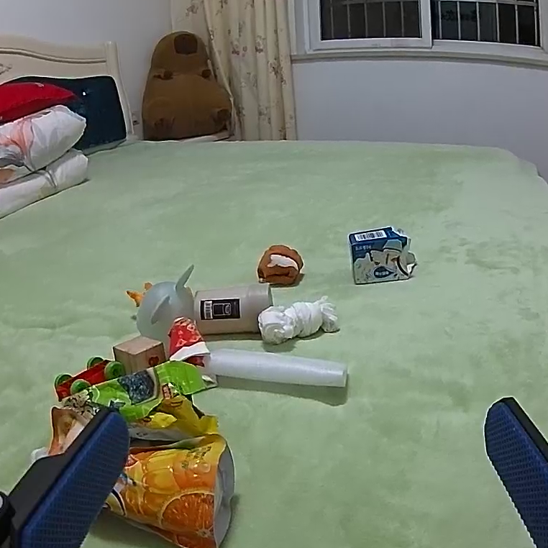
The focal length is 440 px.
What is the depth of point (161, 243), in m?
0.730
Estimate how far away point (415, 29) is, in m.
2.149
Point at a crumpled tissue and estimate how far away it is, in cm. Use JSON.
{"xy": [299, 320], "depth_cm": 42.6}
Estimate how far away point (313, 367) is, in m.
0.350
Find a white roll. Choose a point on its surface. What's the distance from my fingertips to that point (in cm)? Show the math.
Where the fingertips would meet: at (310, 408), depth ≈ 12.9 cm
White roll: at (277, 367), depth ≈ 35.5 cm
Ahead = object depth − fingertip depth = 35.5 − 12.9 = 22.6 cm
Right of the fingertips ≈ -2.4 cm
Down from the fingertips ≈ 3.0 cm
Total distance = √(ahead² + right² + down²) = √(22.6² + (-2.4)² + 3.0²) = 22.9 cm
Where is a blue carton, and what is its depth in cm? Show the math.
Position in the image: (377, 255)
Edge pixels: (351, 259), (410, 251)
Size in pixels = √((410 − 351)² + (259 − 251)²) = 60 px
Actual size ≈ 7.5 cm
Depth = focal length × actual size / size in pixels = 440 × 7.5 / 60 = 55.0 cm
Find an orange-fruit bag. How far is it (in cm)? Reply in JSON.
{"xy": [172, 493], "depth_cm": 21.0}
